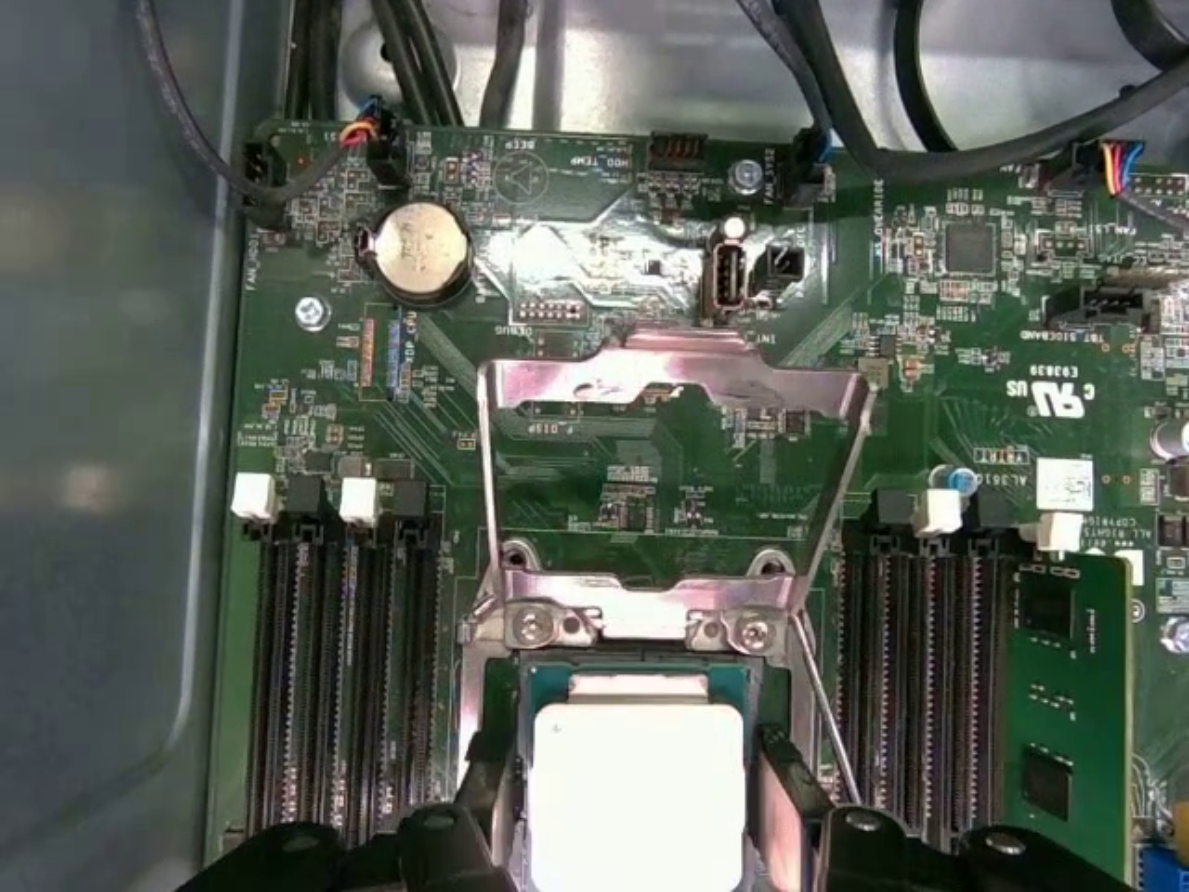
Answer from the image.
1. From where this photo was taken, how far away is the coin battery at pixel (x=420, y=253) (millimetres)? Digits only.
156
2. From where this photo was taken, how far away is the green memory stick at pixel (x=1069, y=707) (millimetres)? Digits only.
139
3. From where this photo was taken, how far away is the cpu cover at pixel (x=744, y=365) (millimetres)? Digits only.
160
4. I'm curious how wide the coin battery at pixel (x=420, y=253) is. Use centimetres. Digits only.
2.3
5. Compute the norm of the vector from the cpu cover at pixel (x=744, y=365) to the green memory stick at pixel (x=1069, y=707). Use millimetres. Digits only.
91
